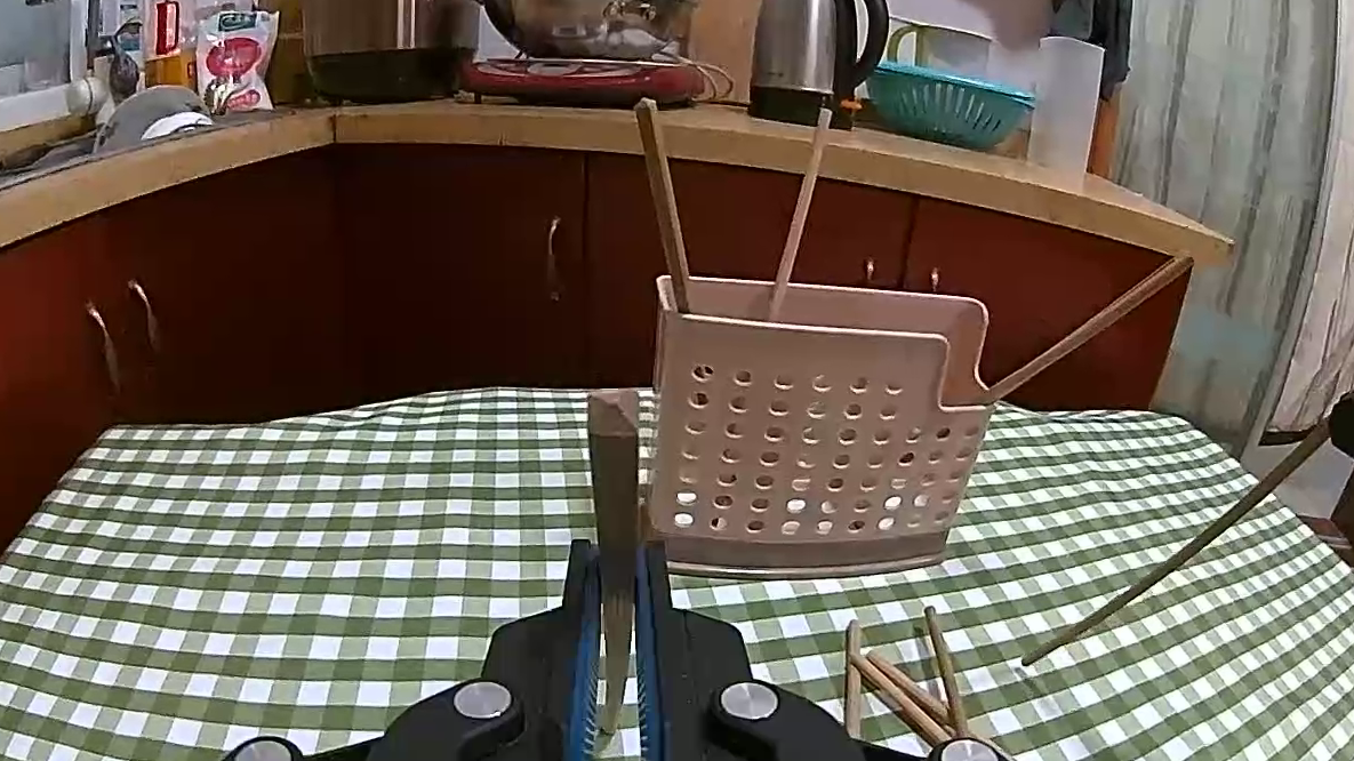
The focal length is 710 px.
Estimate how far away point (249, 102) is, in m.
0.941
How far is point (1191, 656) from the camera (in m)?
0.292
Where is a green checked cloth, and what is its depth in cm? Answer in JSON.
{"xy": [208, 589], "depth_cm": 32.2}
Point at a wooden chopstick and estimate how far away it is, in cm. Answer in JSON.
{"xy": [659, 160], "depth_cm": 25.8}
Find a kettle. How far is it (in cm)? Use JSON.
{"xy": [811, 62], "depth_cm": 83.8}
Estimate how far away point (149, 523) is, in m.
0.366
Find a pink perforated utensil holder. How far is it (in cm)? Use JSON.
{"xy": [818, 443], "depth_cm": 33.5}
